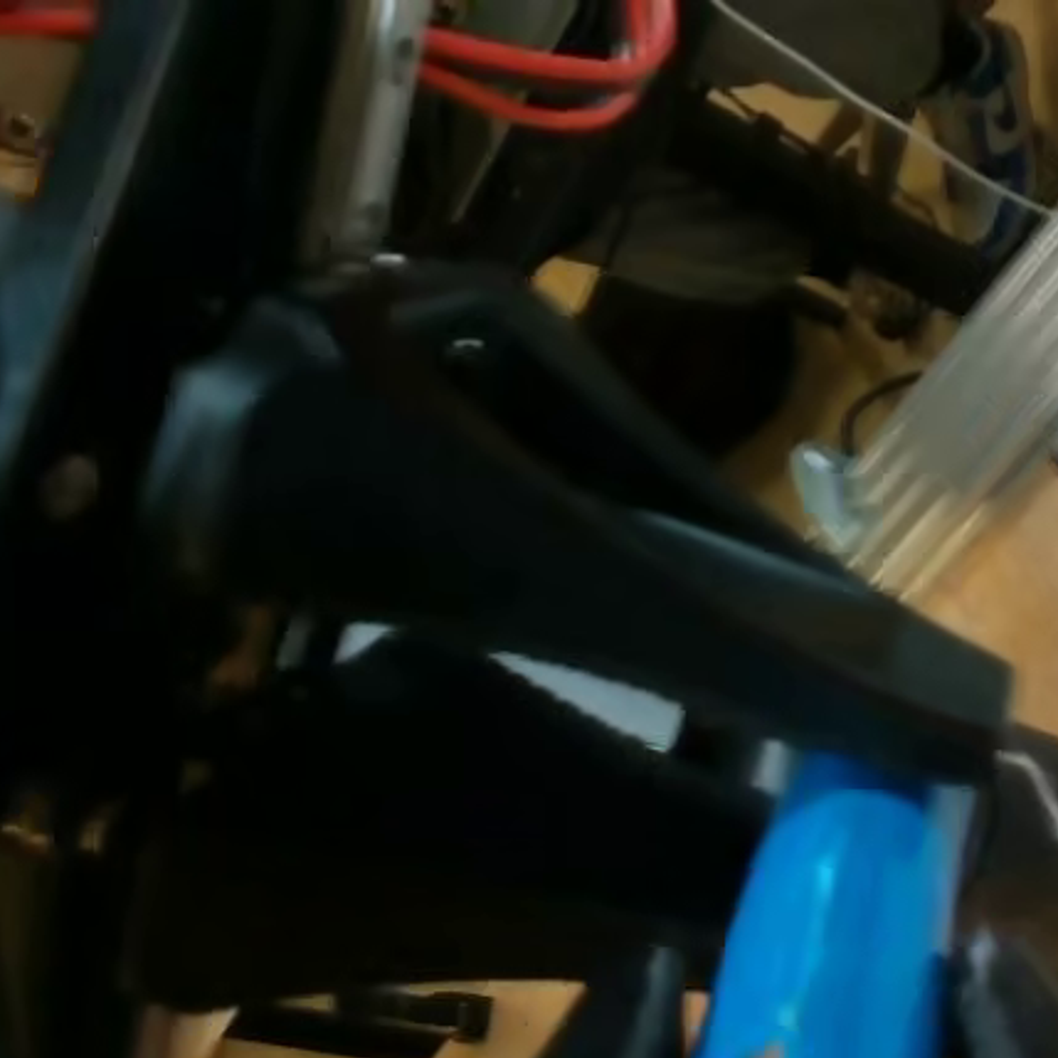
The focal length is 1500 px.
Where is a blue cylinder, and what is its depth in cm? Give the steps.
Pixel: (824, 987)
Endpoints: (720, 966), (941, 990)
Size in pixels = sqrt((941 - 720)^2 + (990 - 966)^2) = 222 px
True size ≈ 1.5 cm
Depth = focal length * true size / size in pixels = 1500 * 1.5 / 222 = 10.1 cm
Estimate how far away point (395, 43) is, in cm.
14.5
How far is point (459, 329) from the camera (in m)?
0.148
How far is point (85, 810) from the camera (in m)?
0.145
